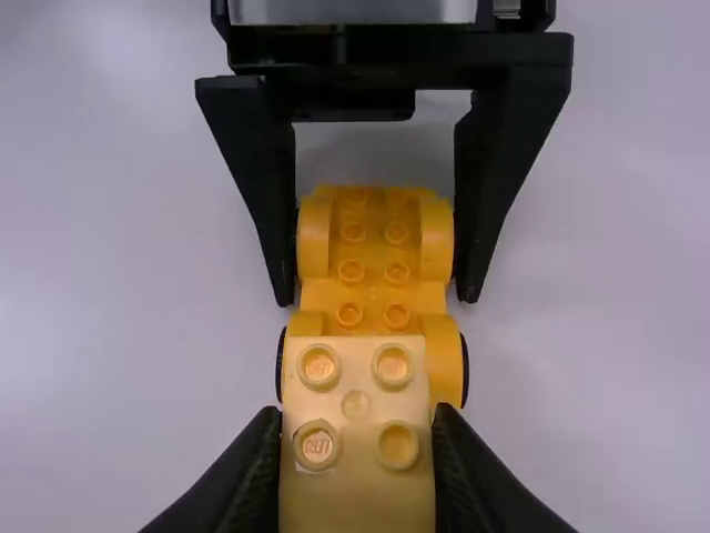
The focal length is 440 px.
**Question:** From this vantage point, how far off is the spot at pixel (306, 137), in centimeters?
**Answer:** Approx. 21.0cm

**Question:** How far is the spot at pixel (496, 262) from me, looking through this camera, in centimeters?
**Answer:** Approx. 18.0cm

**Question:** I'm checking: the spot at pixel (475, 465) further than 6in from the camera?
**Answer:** Nope

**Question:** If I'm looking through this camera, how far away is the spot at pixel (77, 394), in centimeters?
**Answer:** Approx. 16.0cm

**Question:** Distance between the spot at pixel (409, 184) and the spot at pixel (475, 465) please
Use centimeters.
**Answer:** Approx. 14.9cm

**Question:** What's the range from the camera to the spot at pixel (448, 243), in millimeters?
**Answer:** Approx. 152mm

